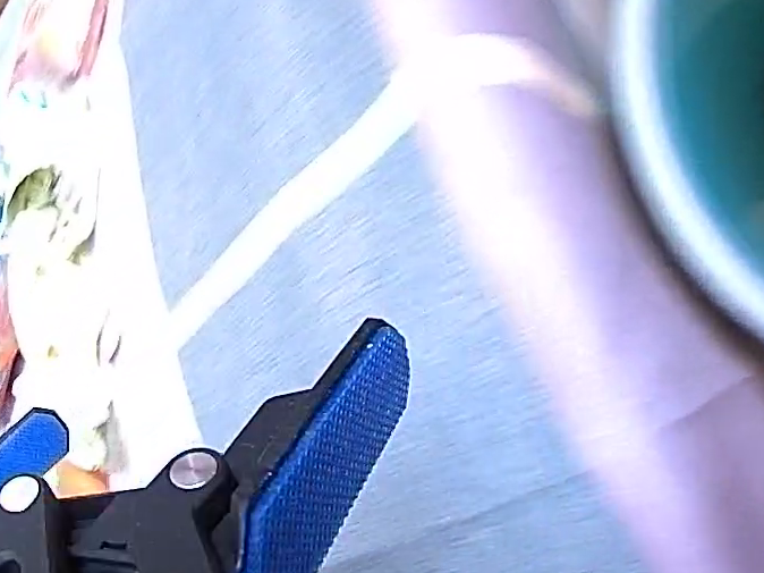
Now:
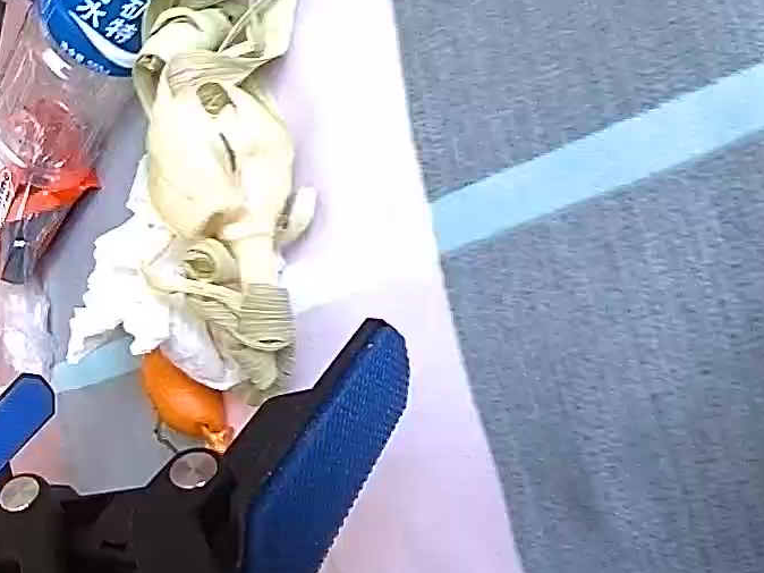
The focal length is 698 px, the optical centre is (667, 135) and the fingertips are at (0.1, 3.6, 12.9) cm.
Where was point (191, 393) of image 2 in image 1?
[86, 478]
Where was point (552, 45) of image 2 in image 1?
[202, 201]
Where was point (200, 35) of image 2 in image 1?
[34, 232]
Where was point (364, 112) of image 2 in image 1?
[134, 263]
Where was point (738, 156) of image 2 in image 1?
[277, 258]
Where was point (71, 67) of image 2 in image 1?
out of view
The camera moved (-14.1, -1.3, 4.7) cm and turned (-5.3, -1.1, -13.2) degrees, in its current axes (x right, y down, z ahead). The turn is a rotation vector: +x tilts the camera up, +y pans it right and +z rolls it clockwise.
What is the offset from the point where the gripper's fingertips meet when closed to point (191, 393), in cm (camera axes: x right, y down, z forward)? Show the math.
In image 1: (86, 478)
Lens distortion: too large to triangulate
Depth ≈ 18.3 cm
Right of the camera ≈ -16.1 cm
Down from the camera ≈ 8.7 cm
From the fingertips = (right, down, depth) - fingertips = (-16.1, 8.7, 18.3) - (0.1, 3.6, 12.9) = (-16.2, 5.1, 5.4) cm
Between the fingers? no
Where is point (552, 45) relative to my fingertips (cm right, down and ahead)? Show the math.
In image 1: (202, 201)
Lens distortion: too large to triangulate
Depth ≈ 17.6 cm
Right of the camera = (x - centre x) · depth / focal length = (552 - 667) · 17.6 / 698 = -2.9 cm
Down from the camera = (y - centre y) · depth / focal length = (45 - 135) · 17.6 / 698 = -2.3 cm
From the fingertips = (right, down, depth) - fingertips = (-2.9, -2.3, 17.6) - (0.1, 3.6, 12.9) = (-3.0, -5.9, 4.7) cm
Between the fingers? no
